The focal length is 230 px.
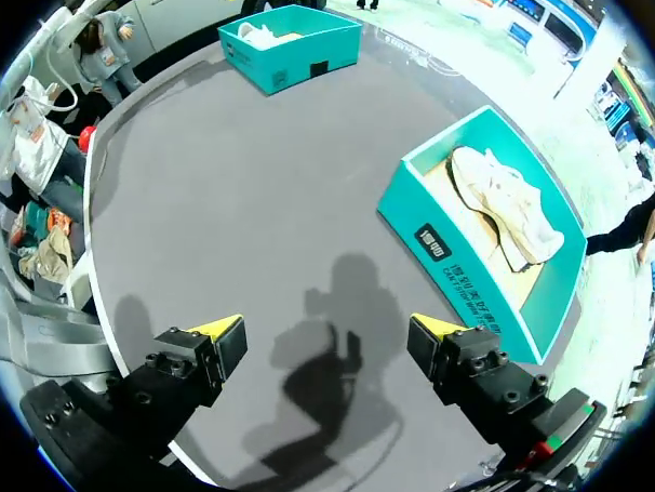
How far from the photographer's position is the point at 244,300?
345 millimetres

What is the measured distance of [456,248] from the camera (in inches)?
10.02

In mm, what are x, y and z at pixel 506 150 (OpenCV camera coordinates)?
(368, -190, 333)

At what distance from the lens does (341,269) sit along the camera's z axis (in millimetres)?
361

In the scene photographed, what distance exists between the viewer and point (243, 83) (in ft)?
1.621

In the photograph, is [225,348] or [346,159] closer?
[225,348]

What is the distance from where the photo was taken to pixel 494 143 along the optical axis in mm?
348

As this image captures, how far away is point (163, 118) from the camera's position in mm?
467

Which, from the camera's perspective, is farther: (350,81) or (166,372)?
(350,81)

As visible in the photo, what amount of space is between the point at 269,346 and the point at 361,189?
30.8 centimetres

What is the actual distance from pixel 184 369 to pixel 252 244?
32.2 centimetres

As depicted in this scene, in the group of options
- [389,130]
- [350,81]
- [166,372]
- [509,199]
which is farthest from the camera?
[350,81]

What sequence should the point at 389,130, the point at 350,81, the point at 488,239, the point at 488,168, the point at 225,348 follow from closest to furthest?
the point at 225,348
the point at 488,168
the point at 488,239
the point at 389,130
the point at 350,81

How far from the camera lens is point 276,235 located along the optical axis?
1.229ft

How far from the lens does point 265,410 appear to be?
0.969ft

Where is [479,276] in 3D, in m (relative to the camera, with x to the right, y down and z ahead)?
(0.190, 0.040, 0.240)

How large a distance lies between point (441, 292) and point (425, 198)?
18.3 cm

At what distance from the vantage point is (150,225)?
1.234ft

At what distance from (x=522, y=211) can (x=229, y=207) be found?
518mm

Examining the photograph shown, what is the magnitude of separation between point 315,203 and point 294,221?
0.154 ft

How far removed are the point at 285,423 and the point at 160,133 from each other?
732 mm

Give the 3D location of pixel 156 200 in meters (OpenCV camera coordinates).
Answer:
(-0.375, -0.095, 0.392)
